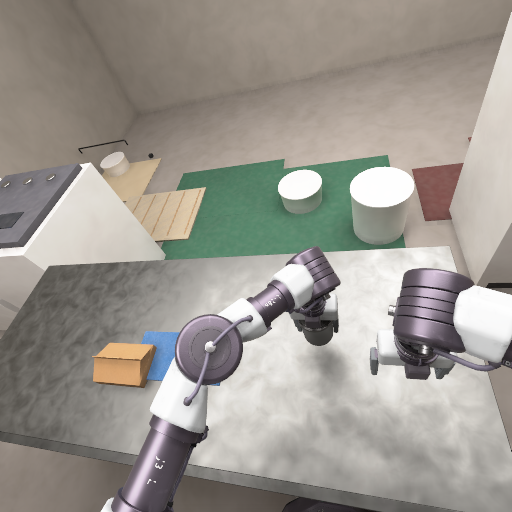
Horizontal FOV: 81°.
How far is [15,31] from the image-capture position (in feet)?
9.449

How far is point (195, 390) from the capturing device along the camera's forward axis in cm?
39.4

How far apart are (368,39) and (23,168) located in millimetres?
3892

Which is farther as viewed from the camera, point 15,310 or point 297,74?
point 297,74

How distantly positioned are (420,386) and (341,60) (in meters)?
3.961

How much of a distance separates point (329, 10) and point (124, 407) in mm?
4066

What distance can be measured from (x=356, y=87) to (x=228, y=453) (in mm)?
3721

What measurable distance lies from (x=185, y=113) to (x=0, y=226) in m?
3.193

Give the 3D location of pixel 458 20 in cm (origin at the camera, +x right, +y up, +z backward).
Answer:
(213.0, 247.7, -316.7)

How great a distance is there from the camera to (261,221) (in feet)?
8.082

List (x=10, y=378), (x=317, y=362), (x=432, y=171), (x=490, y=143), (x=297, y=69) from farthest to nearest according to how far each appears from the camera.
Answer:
(x=297, y=69) → (x=432, y=171) → (x=490, y=143) → (x=10, y=378) → (x=317, y=362)

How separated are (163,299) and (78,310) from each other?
15.13 inches

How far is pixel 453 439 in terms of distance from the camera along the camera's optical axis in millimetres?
674

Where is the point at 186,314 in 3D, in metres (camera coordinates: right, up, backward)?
(-0.247, -0.208, -1.071)

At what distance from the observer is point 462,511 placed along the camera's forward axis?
0.591 metres

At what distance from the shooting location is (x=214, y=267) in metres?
1.170

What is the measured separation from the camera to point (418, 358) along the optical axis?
454mm

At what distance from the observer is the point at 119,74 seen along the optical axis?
411.4 centimetres

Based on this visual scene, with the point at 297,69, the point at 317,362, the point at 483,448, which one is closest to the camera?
the point at 483,448

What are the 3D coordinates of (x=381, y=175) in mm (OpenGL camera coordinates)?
(791, 508, -1899)

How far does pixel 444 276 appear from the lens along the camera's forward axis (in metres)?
0.323

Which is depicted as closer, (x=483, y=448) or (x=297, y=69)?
(x=483, y=448)

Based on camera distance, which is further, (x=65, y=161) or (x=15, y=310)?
(x=65, y=161)
